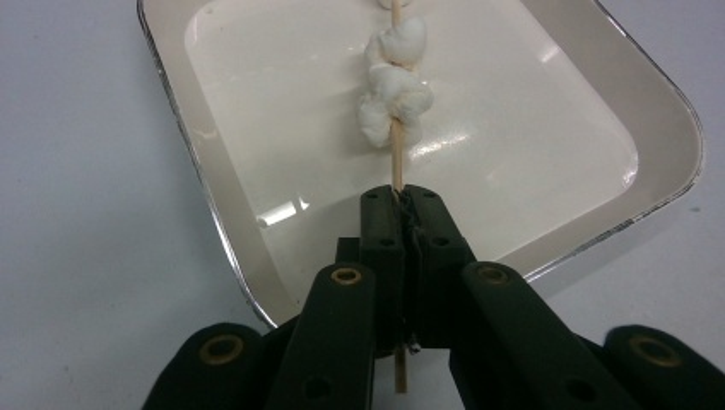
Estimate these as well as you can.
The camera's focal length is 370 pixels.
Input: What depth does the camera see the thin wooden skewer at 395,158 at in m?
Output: 0.111 m.
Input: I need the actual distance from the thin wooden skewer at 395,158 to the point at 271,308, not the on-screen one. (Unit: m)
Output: 0.056 m.
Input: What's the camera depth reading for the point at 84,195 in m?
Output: 0.114 m.
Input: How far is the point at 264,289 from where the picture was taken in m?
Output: 0.104 m.
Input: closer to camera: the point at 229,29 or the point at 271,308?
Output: The point at 271,308.
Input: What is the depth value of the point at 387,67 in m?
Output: 0.107 m.
